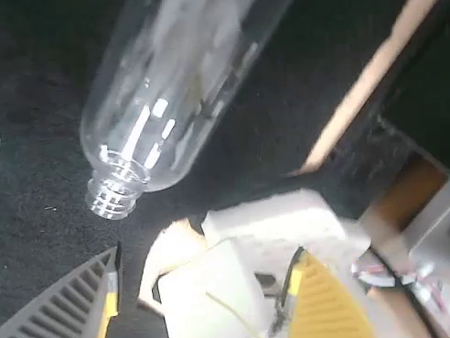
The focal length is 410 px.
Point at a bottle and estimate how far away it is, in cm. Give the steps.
Location: (186, 45)
Endpoints: (108, 46), (221, 114)
Size in pixels = √((221 - 108)² + (114 - 46)²) = 132 px
Actual size ≈ 5.1 cm
Distance from the camera = focal length · actual size / size in pixels = 410 · 5.1 / 132 = 15.8 cm
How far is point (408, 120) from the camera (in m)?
0.171
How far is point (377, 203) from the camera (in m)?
0.212
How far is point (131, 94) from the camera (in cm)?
15.5
